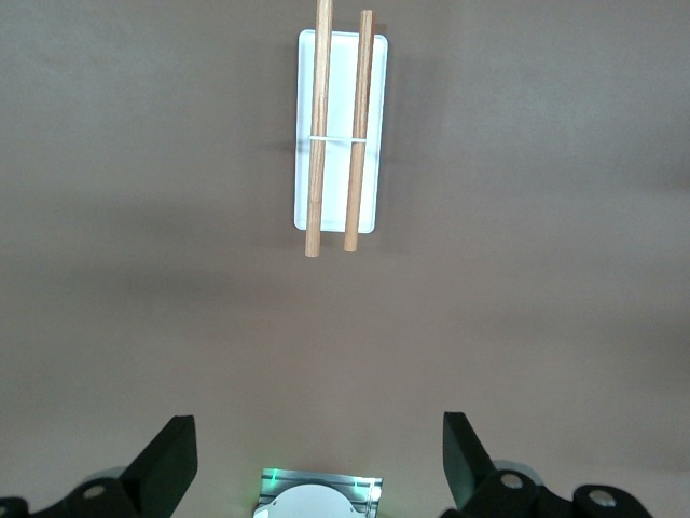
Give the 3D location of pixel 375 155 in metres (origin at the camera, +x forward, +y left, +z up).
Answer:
(0.529, -0.035, 0.136)

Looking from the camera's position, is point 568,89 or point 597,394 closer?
point 568,89

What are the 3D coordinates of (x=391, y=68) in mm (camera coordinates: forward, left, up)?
(505, -53, 237)

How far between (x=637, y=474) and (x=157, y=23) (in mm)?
968

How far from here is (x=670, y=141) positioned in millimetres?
537

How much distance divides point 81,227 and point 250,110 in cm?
27.6

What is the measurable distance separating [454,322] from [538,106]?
306mm

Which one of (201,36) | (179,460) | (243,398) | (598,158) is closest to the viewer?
(179,460)

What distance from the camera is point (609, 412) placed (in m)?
0.653

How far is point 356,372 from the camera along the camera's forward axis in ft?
2.049

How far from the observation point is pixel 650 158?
0.542 meters

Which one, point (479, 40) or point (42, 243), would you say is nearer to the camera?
point (479, 40)

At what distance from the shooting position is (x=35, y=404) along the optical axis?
627 millimetres

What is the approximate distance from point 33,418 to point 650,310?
3.076 feet

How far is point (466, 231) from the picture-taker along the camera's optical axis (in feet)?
1.856

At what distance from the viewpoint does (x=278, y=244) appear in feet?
1.855

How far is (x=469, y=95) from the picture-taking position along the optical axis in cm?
51.6

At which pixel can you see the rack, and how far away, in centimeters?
[319, 130], 39.6 centimeters
